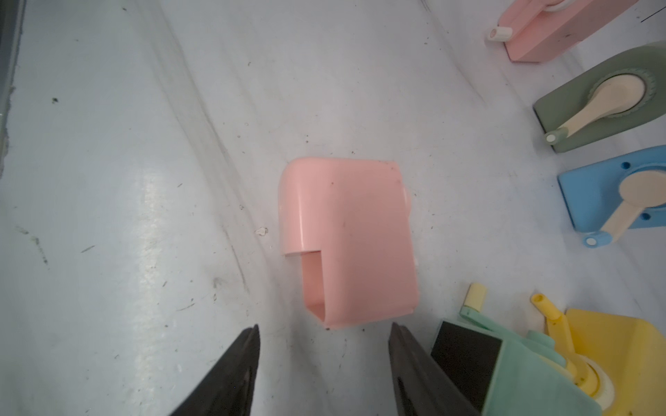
Quick check: fingertips to the light blue sharpener, along the approach axis, how far? A rough figure will do. Write numbers in words.
one hundred thirty-six millimetres
So is the light blue sharpener left of the fingers, or right of them?
right
